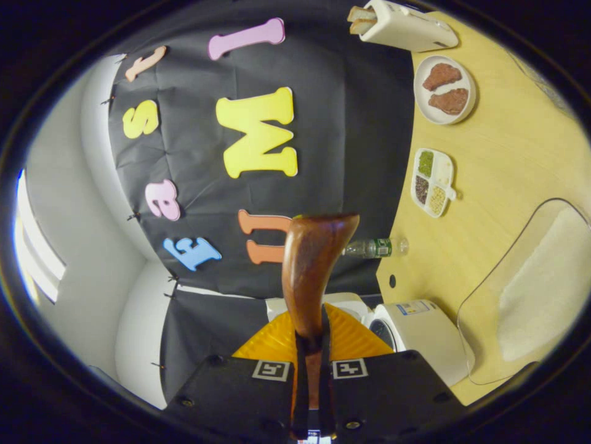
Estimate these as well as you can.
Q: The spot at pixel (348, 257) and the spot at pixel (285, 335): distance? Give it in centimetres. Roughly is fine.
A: I get 80 centimetres.
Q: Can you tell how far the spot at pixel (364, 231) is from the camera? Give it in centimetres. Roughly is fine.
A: Approximately 75 centimetres.
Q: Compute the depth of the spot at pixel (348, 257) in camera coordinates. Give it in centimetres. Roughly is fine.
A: Looks like 85 centimetres.
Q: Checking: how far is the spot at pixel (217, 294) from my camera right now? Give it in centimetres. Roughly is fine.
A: It's roughly 106 centimetres from the lens.
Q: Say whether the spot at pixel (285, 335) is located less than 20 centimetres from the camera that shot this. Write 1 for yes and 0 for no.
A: 1
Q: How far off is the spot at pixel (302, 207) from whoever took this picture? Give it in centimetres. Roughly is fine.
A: Approximately 75 centimetres.
